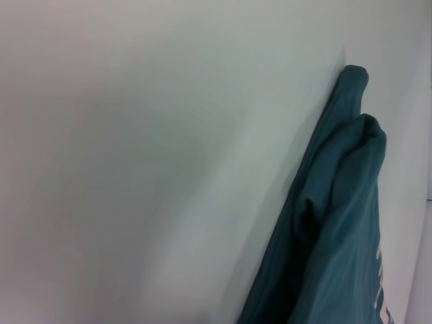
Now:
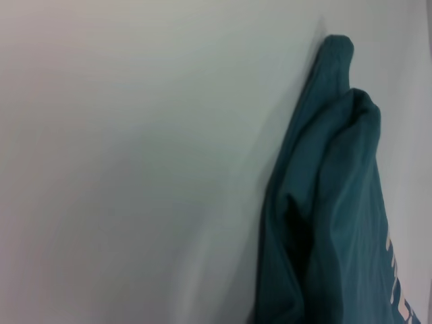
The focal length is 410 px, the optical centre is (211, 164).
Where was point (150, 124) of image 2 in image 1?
[221, 134]
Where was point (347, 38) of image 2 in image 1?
[364, 69]
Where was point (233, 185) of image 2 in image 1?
[267, 186]
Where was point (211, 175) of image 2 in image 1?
[253, 176]
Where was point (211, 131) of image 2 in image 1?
[257, 141]
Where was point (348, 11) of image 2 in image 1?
[365, 41]
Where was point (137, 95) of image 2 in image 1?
[215, 112]
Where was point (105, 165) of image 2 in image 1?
[193, 163]
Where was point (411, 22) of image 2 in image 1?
[417, 49]
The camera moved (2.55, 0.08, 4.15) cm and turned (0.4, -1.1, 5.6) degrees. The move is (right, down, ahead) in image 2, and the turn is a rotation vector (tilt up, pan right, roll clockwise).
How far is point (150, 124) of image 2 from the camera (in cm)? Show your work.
Same point in image 1: (221, 134)
Lens distortion: small
With the camera's turn undone = (221, 134) rotated by (-0.4, 1.1, -5.6) degrees = (226, 136)
Disparity in x = 226 − 150 = 76 px
Pixels from centre = 226 − 211 = 15 px
Depth = (focal length × move right − pixels from centre × move ahead) ÷ disparity = (410 × 2.55 − 15 × 4.15) ÷ 76 = (1045.5 − 62.25) ÷ 76 = 983.25 ÷ 76 = 12.9 cm
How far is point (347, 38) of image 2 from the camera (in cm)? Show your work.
Same point in image 1: (364, 69)
Lens distortion: small
With the camera's turn undone = (364, 69) rotated by (-0.4, 1.1, -5.6) degrees = (363, 56)
Disparity in y = 56 − 38 = 18 px
Pixels from centre = 56 − 164 = -108 px
Depth = (focal length × move down − pixels from centre × move ahead) ÷ disparity = (410 × 0.08 − (-108) × 4.15) ÷ 18 = (32.8 − (-448.2)) ÷ 18 = 481 ÷ 18 = 26.7 cm
